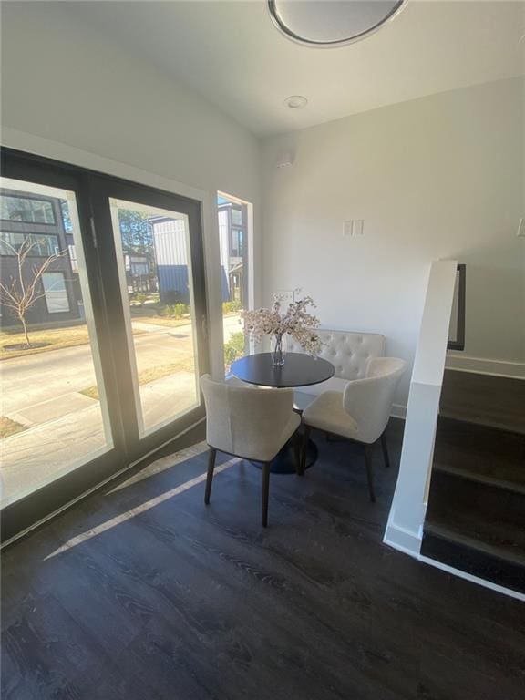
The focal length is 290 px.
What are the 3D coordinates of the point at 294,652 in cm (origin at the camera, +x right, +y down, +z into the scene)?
(14, 127, 121)

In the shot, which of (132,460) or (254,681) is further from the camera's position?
(132,460)

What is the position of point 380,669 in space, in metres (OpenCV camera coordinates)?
(0.47, 1.28, 1.16)

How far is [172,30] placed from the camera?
1.75 metres

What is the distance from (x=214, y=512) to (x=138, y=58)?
3.09 m

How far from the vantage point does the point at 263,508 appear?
1.77m

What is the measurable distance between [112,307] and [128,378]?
552mm

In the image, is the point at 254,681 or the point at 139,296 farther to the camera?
the point at 139,296

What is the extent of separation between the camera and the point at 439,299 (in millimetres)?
1729

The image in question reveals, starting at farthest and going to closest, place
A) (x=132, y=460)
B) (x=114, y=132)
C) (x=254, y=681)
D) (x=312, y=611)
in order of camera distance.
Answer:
(x=132, y=460)
(x=114, y=132)
(x=312, y=611)
(x=254, y=681)

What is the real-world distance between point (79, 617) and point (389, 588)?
149 centimetres

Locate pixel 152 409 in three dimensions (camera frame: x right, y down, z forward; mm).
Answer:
(-969, 526, 2551)

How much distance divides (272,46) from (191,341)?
7.33 ft

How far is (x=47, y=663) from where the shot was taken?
3.90 ft

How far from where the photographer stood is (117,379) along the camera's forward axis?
2.14 m

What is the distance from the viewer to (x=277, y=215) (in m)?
3.40

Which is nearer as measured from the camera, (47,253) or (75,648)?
(75,648)

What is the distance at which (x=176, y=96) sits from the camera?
89.2 inches

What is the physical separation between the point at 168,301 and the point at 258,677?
2.34m

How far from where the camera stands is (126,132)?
1.95 meters

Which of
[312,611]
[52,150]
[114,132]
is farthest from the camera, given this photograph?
[114,132]

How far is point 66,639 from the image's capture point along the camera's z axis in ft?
4.14

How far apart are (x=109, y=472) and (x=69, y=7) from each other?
9.36 feet
